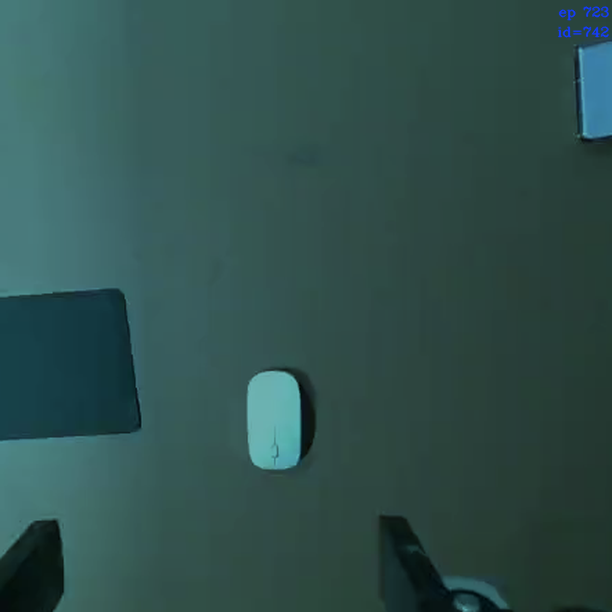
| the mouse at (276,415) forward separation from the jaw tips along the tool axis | 0.416 m |
